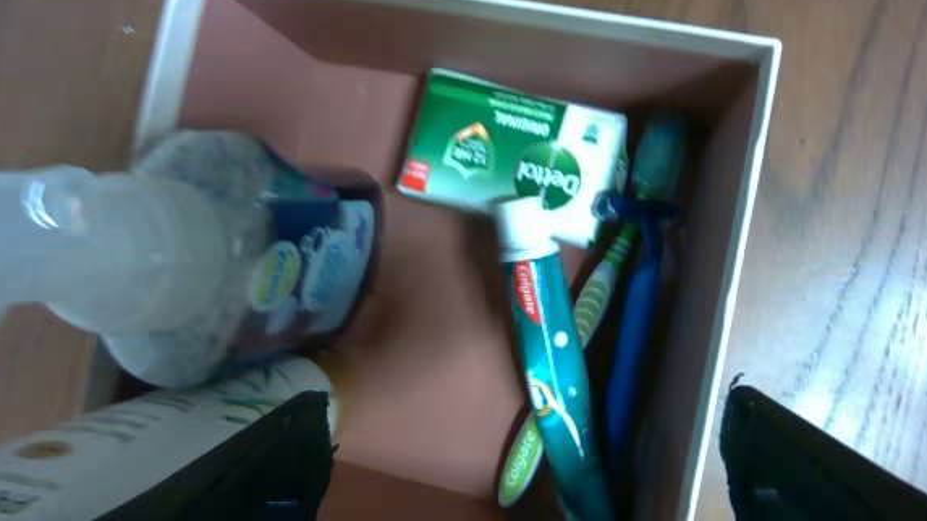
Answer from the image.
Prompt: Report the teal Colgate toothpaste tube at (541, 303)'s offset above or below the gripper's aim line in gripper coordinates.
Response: 4.2cm down.

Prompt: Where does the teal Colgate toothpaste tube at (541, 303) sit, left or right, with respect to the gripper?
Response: Right.

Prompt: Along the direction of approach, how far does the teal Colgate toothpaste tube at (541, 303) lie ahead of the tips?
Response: 9.9cm.

